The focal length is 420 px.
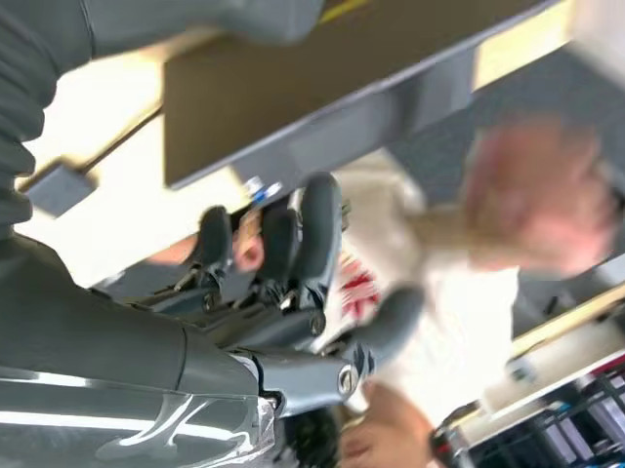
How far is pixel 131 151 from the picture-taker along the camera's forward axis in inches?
18.41

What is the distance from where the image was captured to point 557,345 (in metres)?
2.43

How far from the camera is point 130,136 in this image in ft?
1.49

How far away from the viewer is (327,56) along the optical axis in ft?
0.81

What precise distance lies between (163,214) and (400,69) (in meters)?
0.42

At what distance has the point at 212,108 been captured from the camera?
25.9 cm

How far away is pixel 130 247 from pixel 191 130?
384 millimetres

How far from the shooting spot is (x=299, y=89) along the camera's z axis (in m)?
0.24

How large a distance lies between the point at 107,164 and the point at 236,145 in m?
0.31

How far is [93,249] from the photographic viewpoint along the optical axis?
0.56m

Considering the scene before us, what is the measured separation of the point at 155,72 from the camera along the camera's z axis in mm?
409

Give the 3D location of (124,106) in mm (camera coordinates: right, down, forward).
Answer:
(-189, -128, 426)

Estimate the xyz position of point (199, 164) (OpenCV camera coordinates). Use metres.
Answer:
(-0.060, -0.037, 0.225)

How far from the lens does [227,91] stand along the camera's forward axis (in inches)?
10.52

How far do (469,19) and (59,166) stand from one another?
408 mm

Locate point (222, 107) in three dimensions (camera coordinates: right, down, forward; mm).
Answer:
(-54, -76, 256)
